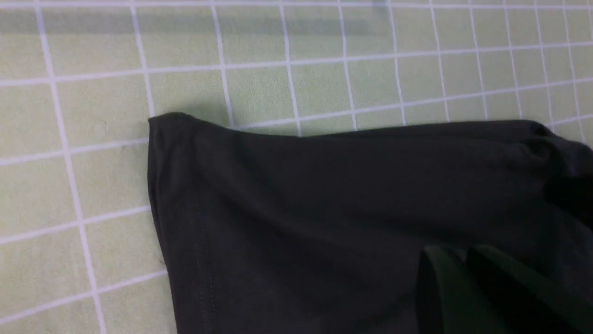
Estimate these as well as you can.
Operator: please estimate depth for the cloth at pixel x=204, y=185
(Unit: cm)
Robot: 25.2 centimetres.
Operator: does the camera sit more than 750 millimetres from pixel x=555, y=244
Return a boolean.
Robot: False
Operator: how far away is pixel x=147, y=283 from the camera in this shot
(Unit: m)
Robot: 0.241 metres.
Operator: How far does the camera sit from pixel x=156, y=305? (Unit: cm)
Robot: 24.3 centimetres.
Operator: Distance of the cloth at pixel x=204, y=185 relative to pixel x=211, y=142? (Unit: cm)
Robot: 2.7 centimetres.
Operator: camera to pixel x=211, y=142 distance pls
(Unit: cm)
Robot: 25.1 centimetres.
